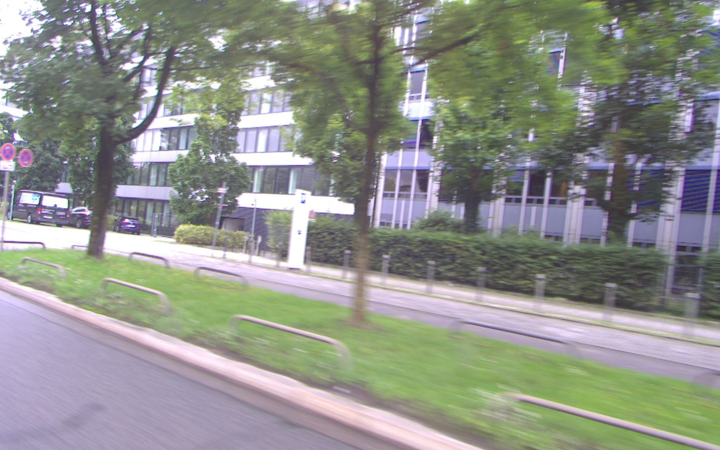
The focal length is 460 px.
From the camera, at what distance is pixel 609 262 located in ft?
47.4

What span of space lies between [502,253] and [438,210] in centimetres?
889

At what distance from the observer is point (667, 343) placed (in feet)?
27.4

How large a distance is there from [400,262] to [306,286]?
7.87m

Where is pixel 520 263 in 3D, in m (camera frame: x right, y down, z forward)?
(5.94, 1.37, 16.56)

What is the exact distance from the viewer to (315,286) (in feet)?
40.2

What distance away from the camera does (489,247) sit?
56.1 ft

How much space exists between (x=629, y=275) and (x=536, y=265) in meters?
2.93

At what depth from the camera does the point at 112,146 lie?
40.5 ft

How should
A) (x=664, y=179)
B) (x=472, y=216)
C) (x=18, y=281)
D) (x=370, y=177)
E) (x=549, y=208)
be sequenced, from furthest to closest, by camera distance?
(x=549, y=208) > (x=472, y=216) > (x=664, y=179) > (x=18, y=281) > (x=370, y=177)

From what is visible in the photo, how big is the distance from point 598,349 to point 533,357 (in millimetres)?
1855

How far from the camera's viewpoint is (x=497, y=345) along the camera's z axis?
6.67 metres

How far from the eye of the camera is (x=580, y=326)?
9.50 metres

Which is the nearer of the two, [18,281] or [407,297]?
[18,281]

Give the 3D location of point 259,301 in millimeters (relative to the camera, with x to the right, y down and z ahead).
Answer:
(-1958, 1442, 8945)

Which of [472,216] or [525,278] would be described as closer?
[525,278]

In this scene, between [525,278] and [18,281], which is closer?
[18,281]

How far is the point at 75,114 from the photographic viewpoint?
35.4ft

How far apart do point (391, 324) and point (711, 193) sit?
20230mm

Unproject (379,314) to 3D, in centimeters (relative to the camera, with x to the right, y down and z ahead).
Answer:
(36, 159, 833)

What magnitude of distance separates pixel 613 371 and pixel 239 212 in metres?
36.3

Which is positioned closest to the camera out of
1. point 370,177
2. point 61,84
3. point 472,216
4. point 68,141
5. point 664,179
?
point 370,177

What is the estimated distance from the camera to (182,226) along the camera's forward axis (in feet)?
96.8
